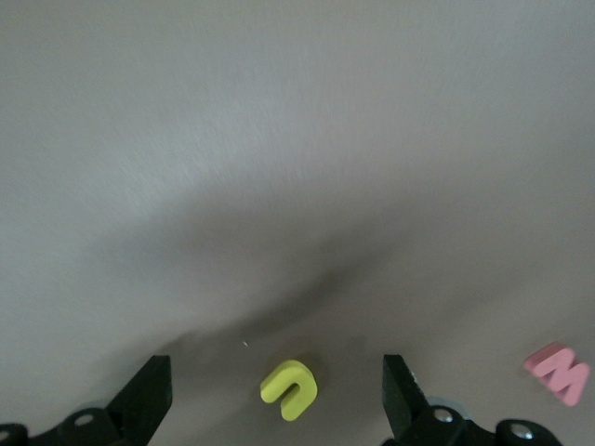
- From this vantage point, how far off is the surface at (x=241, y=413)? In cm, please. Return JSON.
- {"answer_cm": 17.9}
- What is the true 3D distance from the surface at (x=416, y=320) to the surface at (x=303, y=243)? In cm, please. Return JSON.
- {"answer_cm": 7.3}
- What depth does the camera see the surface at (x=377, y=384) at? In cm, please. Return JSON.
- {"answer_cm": 18.9}
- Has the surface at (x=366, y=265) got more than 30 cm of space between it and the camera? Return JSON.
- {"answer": false}
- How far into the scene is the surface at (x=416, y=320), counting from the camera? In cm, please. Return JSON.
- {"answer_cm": 19.0}
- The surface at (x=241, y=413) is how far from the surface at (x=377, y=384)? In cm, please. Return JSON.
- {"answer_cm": 7.2}
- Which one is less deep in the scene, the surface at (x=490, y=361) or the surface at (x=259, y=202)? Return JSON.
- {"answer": "surface at (x=259, y=202)"}
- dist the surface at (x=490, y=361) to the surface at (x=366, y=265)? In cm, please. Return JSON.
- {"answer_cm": 9.3}
